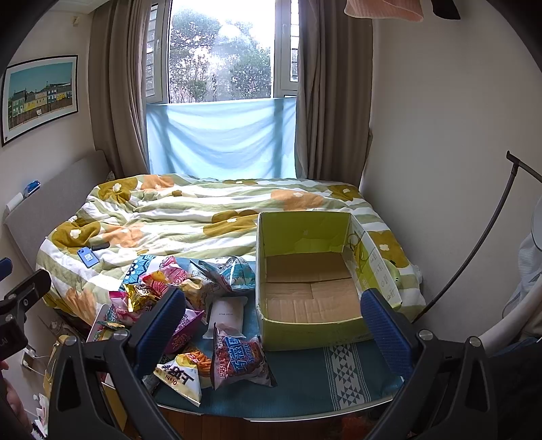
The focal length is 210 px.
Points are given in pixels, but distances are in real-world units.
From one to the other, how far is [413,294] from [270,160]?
1.303m

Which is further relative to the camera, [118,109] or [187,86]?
[187,86]

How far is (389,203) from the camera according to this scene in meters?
1.111

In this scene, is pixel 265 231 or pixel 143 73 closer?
pixel 265 231

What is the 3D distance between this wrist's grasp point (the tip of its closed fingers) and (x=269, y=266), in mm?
364

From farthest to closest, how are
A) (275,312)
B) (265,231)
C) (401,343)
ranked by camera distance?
(265,231) > (275,312) > (401,343)

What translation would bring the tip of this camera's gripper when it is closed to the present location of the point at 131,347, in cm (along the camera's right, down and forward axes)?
(-5.6, 0.9, -7.1)

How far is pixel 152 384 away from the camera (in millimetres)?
228

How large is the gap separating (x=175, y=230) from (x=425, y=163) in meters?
1.205

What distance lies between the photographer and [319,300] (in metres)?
0.411

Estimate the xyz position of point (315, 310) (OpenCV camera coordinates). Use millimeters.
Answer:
(88, 161, 391)

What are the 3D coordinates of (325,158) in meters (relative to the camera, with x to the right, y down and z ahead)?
(0.405, -0.543, 1.454)

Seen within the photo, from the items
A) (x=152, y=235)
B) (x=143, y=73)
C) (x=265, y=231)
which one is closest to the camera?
(x=265, y=231)

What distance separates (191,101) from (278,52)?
0.746 m

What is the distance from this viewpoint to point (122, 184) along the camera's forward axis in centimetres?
104.0

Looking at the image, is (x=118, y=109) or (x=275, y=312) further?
(x=118, y=109)

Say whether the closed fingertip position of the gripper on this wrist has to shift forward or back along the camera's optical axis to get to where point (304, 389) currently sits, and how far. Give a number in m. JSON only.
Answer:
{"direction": "forward", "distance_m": 0.137}

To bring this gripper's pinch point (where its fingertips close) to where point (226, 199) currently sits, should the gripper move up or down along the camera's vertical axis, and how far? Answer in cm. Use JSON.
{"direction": "up", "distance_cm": 20.3}

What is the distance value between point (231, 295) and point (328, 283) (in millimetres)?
218

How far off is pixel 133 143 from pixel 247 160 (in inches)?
34.90

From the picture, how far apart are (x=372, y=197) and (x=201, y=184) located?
1155mm

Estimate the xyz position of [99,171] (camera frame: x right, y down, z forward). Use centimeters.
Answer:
(-128.8, -44.5, 110.9)

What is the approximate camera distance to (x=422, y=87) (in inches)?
23.75

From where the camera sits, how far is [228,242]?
80.4 cm

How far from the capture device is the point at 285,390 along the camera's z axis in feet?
0.871

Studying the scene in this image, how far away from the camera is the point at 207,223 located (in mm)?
943

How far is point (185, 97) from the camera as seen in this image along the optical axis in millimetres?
1216
